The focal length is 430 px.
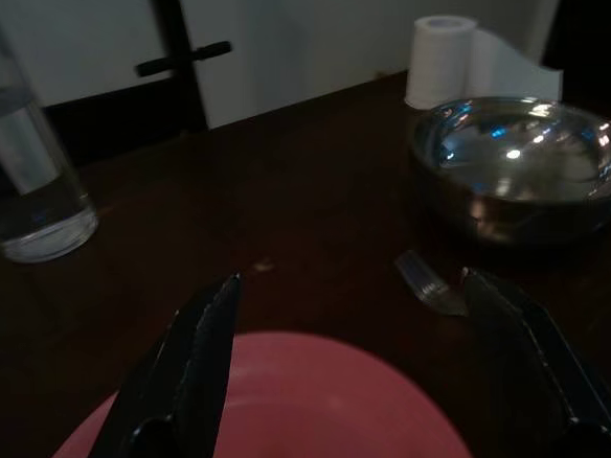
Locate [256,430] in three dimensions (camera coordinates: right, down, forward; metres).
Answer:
(-0.024, 0.101, 0.213)

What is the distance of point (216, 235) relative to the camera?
0.358 m

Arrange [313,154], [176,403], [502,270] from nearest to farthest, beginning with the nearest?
[176,403] < [502,270] < [313,154]

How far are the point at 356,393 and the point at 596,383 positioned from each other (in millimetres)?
163

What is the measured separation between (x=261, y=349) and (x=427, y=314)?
11.2 centimetres

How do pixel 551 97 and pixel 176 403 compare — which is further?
pixel 551 97

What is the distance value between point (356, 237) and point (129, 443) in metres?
0.293

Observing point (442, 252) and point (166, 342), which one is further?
point (442, 252)

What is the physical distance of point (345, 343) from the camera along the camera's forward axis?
0.261 meters

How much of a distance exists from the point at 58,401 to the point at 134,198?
0.690 feet

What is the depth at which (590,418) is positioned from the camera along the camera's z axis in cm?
6.2

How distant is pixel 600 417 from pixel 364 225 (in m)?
0.295

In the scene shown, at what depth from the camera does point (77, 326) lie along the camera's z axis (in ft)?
0.950

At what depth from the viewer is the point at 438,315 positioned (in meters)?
0.275

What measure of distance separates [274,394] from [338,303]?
85 millimetres

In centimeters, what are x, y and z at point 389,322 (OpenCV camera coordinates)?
(5.4, 6.0, 27.3)

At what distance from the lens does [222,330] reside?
0.089 m

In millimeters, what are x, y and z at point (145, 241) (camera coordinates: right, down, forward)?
(-133, 10, 360)

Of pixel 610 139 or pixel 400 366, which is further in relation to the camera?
pixel 610 139

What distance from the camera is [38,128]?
30.8 cm

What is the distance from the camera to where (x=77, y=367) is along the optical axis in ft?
0.858

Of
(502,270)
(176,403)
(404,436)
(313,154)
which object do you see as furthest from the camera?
(313,154)

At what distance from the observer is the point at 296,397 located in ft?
0.723
